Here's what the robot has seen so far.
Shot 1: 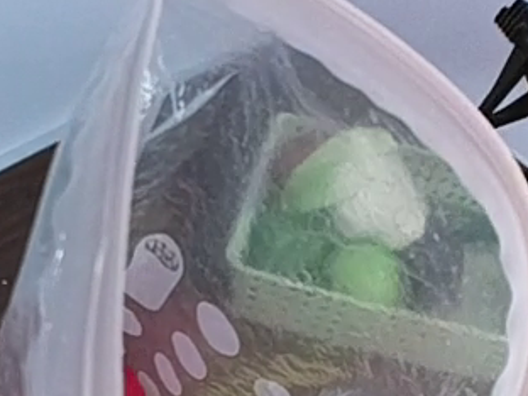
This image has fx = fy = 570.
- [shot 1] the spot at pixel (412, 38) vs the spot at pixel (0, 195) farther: the spot at pixel (412, 38)
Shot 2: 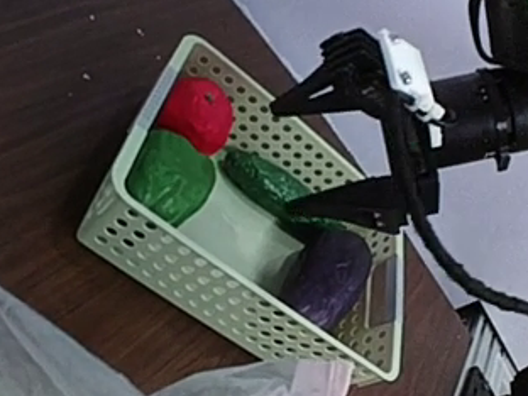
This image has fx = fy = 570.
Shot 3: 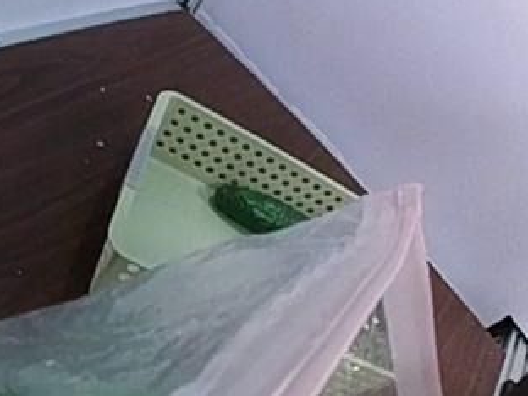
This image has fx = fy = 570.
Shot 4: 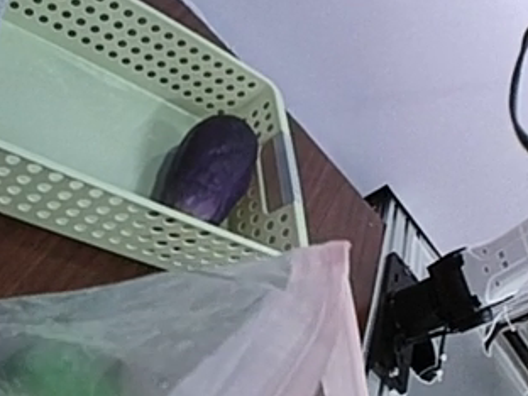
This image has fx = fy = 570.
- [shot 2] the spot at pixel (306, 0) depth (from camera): 0.762 m
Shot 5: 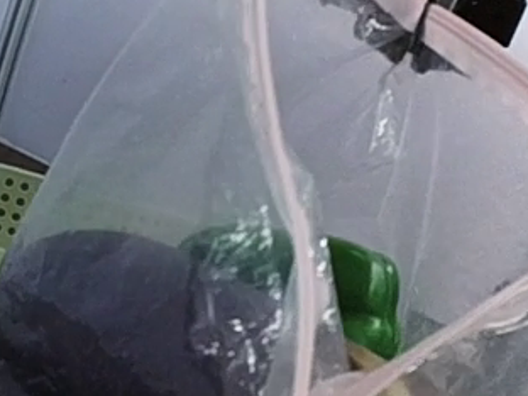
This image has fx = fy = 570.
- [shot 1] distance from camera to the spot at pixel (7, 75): 0.551 m
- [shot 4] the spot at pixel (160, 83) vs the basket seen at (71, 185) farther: the spot at pixel (160, 83)
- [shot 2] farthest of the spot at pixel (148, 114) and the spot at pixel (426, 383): the spot at pixel (426, 383)
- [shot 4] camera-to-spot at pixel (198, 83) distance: 0.550 m
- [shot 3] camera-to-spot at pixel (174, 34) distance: 0.778 m
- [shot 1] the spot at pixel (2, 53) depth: 0.531 m
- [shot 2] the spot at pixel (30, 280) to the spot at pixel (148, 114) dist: 0.145 m
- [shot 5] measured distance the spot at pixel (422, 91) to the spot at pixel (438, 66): 0.012 m
